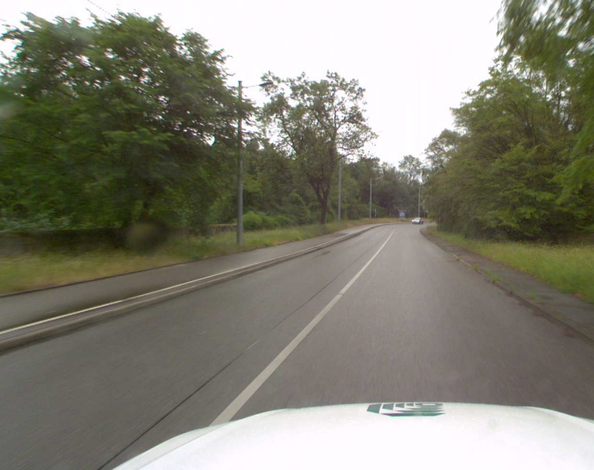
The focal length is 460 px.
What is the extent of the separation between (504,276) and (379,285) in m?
3.79

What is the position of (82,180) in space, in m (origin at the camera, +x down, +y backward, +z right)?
(-2.00, -19.18, -7.54)

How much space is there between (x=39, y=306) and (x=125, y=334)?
294 cm

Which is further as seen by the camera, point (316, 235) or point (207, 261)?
point (316, 235)

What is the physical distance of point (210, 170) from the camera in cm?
2130

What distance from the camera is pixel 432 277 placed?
45.0 ft

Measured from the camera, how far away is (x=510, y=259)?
1541 cm

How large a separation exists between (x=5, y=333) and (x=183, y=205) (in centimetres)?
2086

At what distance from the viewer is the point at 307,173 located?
44489 mm

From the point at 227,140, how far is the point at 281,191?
139ft

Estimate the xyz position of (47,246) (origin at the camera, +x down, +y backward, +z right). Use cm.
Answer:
(41, -1957, -881)

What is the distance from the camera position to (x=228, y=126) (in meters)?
20.6

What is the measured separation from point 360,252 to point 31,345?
63.6 feet

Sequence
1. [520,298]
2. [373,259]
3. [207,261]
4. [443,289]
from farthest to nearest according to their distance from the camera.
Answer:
[373,259]
[207,261]
[443,289]
[520,298]

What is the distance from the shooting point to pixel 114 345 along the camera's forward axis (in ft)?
22.5

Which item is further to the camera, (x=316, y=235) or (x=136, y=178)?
(x=316, y=235)

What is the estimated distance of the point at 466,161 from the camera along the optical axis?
2441cm

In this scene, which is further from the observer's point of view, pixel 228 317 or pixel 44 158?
pixel 44 158

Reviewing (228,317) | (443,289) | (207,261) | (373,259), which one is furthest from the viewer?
(373,259)

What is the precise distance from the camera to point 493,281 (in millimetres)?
11779

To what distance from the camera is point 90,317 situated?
846cm

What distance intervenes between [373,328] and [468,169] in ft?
63.8

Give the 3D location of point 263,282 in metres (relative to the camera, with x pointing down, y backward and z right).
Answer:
(1.27, -13.27, -0.78)
